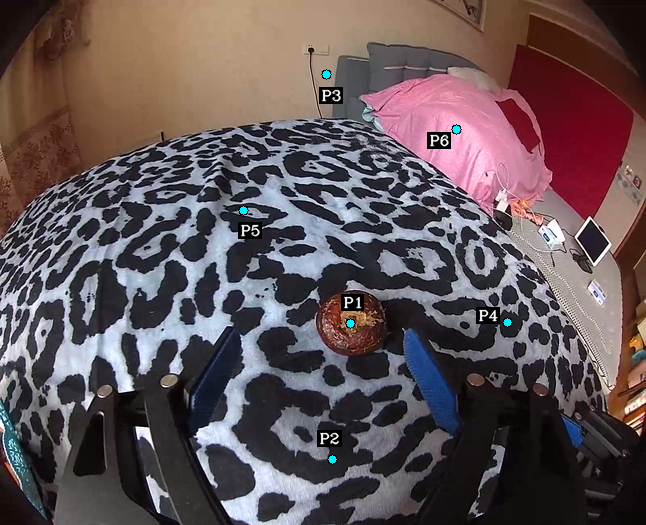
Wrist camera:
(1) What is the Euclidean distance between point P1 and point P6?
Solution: 110.7 centimeters.
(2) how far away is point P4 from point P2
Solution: 17.9 centimeters.
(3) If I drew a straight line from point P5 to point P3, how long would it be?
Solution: 158.9 centimeters.
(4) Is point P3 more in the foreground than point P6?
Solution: No.
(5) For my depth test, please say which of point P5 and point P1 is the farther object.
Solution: Point P5.
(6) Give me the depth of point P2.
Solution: 10.4 centimeters.
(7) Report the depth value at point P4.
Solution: 16.9 centimeters.
